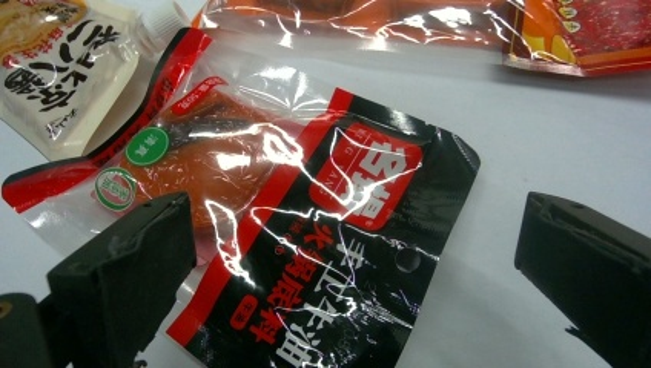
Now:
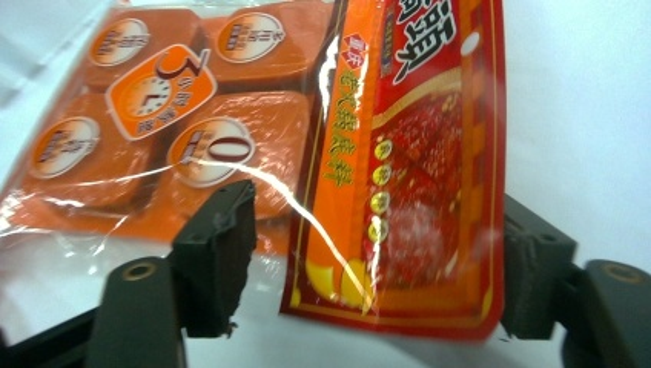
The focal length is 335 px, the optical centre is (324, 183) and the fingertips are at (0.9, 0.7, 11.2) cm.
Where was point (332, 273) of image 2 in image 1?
[543, 41]
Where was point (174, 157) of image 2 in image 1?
out of view
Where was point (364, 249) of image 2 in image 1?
[563, 32]
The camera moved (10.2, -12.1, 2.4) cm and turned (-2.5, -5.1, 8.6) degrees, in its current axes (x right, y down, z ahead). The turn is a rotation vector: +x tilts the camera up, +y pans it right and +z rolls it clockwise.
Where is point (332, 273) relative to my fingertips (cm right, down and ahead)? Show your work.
In image 1: (543, 41)
Lens distortion: small
With the camera's turn undone = (543, 41) rotated by (2.5, 5.1, -8.6) degrees = (566, -23)
Disparity in y = -23 - 273 = -296 px
Pixels from centre = -23 - 183 = -206 px
Depth = (focal length * move down - pixels from centre * move ahead) / disparity = (335 * (-12.1) - (-206) * 2.4) / (-296) = (-4053.5 - (-494.4)) / (-296) = -3559.1 / (-296) = 12.0 cm
Right of the camera = (x - centre x) * depth / focal length = (332 - 324) * 12.0 / 335 = 0.3 cm
Down from the camera = (y - centre y) * depth / focal length = (273 - 183) * 12.0 / 335 = 3.2 cm
From the fingertips = (right, down, depth) - fingertips = (0.3, 3.2, 12.0) - (0.9, 0.7, 11.2) = (-0.6, 2.5, 0.8) cm
Would the fingertips close on that exact spot? no
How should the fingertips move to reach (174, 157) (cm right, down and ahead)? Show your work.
In image 1: out of view, so can't triangulate
Depth by eye ≈ 14.6 cm
Right of the camera = (x - centre x) * depth / focal length = (174 - 324) * 14.6 / 335 = -6.5 cm
Down from the camera = (y - centre y) * depth / focal length = (157 - 183) * 14.6 / 335 = -1.1 cm
From the fingertips = (right, down, depth) - fingertips = (-6.5, -1.1, 14.6) - (0.9, 0.7, 11.2) = (-7.4, -1.8, 3.4) cm
Would the fingertips close on that exact spot? no
